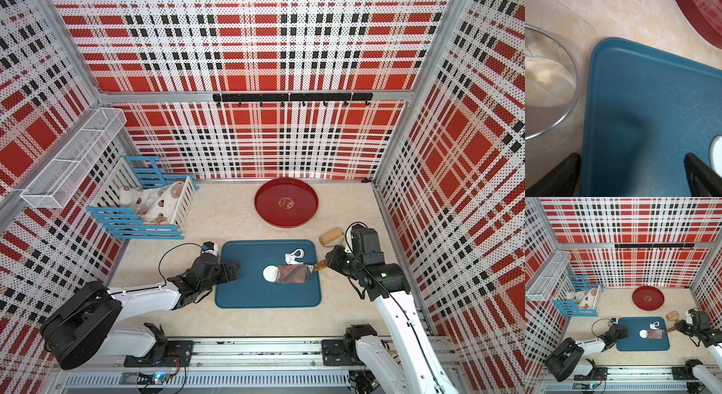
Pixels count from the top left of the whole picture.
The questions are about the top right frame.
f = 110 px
[INFO] range to the small steel cup near (528, 42) from gripper tips (millimetres): 118
